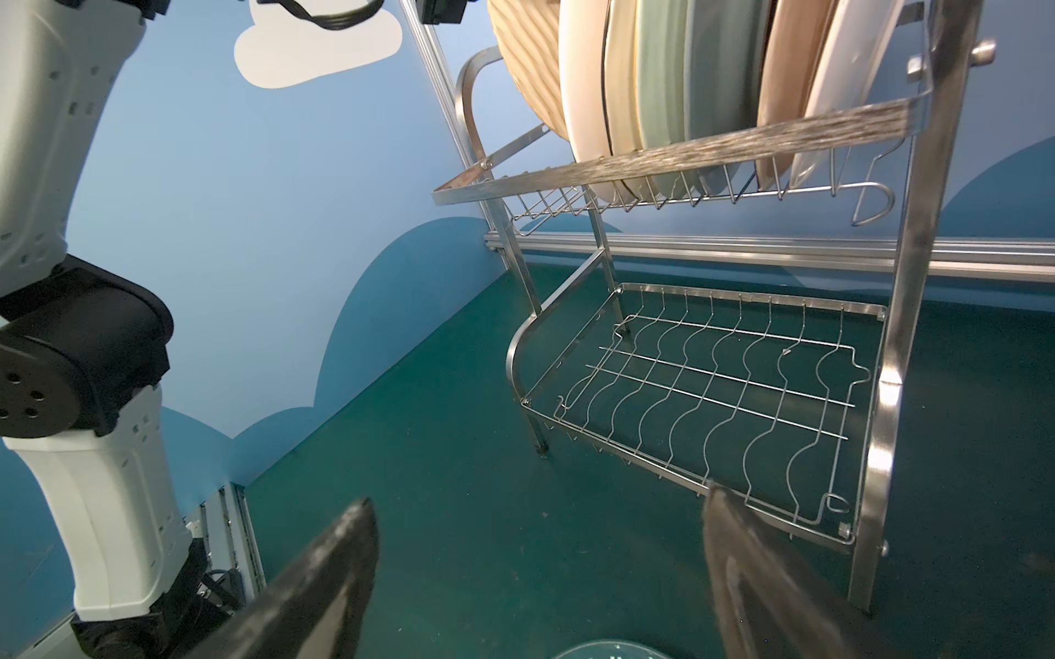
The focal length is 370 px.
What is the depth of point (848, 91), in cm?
16.7
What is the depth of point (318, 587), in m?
0.068
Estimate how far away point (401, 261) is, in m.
0.825
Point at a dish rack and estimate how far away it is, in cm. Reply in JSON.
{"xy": [738, 390], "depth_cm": 44.7}
